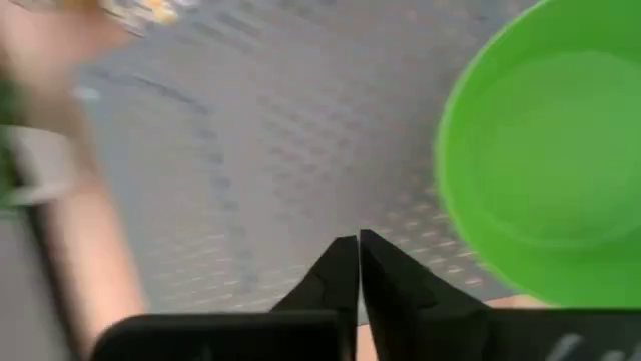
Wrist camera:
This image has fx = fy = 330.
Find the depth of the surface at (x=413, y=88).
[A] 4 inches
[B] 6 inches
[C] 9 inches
[C] 9 inches
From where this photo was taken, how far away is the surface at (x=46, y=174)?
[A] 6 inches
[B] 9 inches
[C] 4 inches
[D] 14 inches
[D] 14 inches
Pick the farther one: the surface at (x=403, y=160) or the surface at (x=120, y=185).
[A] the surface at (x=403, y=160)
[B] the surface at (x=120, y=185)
[B] the surface at (x=120, y=185)
